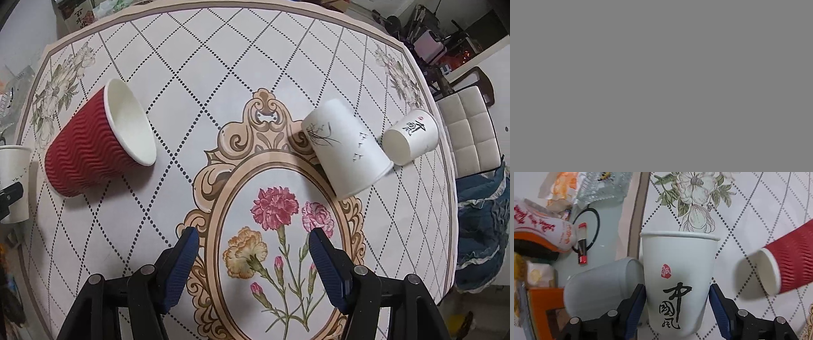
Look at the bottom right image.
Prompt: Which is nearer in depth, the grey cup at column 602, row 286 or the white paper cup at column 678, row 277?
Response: white paper cup

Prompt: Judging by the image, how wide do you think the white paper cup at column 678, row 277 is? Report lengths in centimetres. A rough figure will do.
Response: 5

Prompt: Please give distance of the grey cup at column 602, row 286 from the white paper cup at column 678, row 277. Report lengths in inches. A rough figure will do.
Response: 3

